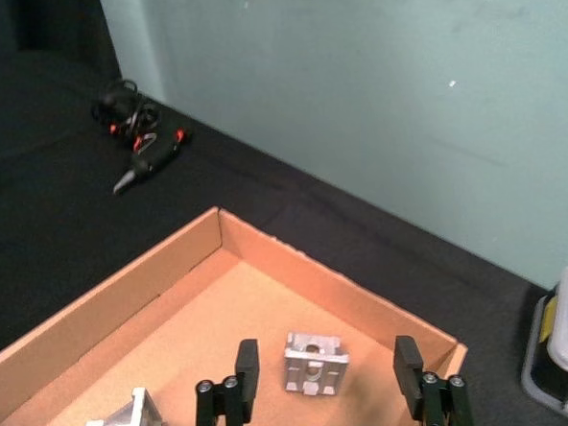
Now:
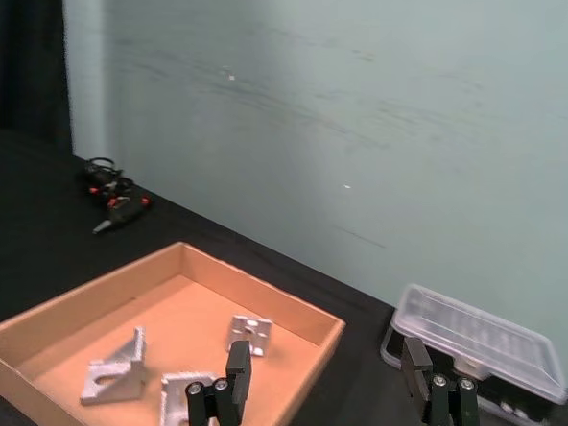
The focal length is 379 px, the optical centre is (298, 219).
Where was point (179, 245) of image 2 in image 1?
[214, 212]
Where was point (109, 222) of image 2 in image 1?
[133, 173]
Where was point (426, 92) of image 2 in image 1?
out of view
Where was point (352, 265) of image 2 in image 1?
[455, 188]
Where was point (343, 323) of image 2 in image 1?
[463, 350]
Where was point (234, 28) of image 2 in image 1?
out of view
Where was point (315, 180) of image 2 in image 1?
[405, 77]
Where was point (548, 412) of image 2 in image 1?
out of view
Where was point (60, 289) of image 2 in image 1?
[68, 284]
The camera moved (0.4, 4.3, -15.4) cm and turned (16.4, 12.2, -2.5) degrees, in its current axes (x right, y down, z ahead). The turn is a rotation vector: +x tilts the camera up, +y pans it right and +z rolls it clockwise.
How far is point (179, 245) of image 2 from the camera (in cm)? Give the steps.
In image 1: (214, 212)
Lens distortion: small
Corrected for the turn = (214, 212) rotated by (-16.4, -12.2, 2.5) degrees = (116, 321)
Parallax in y = 321 - 245 = 76 px
Pixels from centre = 321 - 219 = 102 px
Depth = (focal length · move down - pixels from centre · move ahead) / parallax = (379 · 4.3 - 102 · (-15.4)) / 76 = (1629.7 - (-1570.8)) / 76 = 3200.5 / 76 = 42.1 cm
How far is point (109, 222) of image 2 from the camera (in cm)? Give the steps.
In image 1: (133, 173)
Lens distortion: small
Corrected for the turn = (133, 173) rotated by (-16.4, -12.2, 2.5) degrees = (24, 274)
Parallax in x = 24 - 109 = -85 px
Pixels from centre = 24 - 298 = -274 px
Depth = (focal length · move right - pixels from centre · move ahead) / parallax = (379 · 0.4 - (-274) · (-15.4)) / (-85) = (151.6 - 4219.6) / (-85) = -4068 / (-85) = 47.9 cm
